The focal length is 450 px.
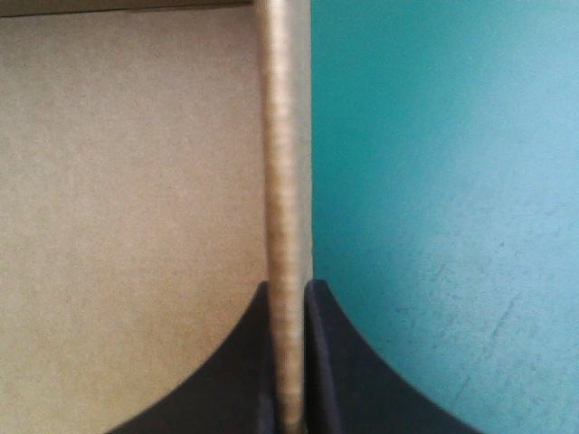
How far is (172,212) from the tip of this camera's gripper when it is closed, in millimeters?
69

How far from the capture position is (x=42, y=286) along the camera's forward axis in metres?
0.175

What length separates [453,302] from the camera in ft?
0.979

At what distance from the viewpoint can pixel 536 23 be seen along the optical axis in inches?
13.89

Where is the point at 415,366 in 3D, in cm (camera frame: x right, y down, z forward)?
(8.2, 11.1, 29.1)

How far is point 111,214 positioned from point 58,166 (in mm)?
26

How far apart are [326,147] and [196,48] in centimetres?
22.5

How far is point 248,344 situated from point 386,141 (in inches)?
11.59

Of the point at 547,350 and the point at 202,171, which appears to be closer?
the point at 202,171

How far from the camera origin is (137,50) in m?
0.161

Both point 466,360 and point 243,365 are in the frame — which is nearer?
point 243,365

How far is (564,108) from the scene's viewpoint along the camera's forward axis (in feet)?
1.058

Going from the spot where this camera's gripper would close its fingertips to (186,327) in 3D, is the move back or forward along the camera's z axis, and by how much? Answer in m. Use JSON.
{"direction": "forward", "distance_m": 0.051}

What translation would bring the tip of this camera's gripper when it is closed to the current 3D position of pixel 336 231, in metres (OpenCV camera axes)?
(0.035, -0.004, 0.221)

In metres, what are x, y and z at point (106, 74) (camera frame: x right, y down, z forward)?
(-0.066, -0.044, 0.163)

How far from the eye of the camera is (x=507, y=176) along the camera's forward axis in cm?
31.7

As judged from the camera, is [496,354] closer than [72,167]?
No

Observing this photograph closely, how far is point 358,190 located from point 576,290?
6.13 inches

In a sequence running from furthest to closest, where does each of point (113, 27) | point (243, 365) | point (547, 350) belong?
1. point (547, 350)
2. point (113, 27)
3. point (243, 365)

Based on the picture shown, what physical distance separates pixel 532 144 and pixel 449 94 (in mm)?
72

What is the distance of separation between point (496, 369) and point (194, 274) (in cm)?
21.0

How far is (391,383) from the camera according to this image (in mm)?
74

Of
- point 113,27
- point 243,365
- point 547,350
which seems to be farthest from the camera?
point 547,350

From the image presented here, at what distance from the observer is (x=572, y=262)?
0.936ft

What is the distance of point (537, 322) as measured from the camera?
279 millimetres

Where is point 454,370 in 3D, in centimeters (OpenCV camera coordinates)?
(10.4, 11.0, 28.4)

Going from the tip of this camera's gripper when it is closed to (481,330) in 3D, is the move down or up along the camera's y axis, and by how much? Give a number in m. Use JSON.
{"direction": "down", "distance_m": 0.054}
